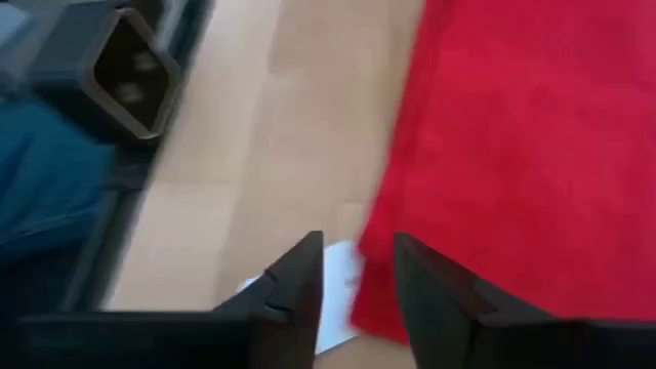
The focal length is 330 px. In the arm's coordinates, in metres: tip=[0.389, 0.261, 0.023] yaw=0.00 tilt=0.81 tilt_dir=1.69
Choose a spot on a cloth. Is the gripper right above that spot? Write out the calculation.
Cloth: pixel (518, 186)
Where the gripper would land: (363, 261)
Error right in the image ≈ 0.069 m
Error up in the image ≈ 0.031 m
Image right, in the arm's axes = (cos(yaw), sin(yaw)) = (cos(0.00), sin(0.00)) = (1.000, 0.000)
Image up, in the arm's axes = (-sin(yaw), cos(yaw)) = (0.000, 1.000)
Move = error right × image right + error up × image up = 0.069 × (1.000, 0.000) + 0.031 × (0.000, 1.000) = (0.069, 0.031) m
New position = tip + move = (0.389, 0.261) + (0.069, 0.031) = (0.458, 0.292) m
Length of the move = √(0.069² + 0.031²) = 0.076 m
Lined up (within 0.02 m)? 0.076 ≥ 0.02, so no
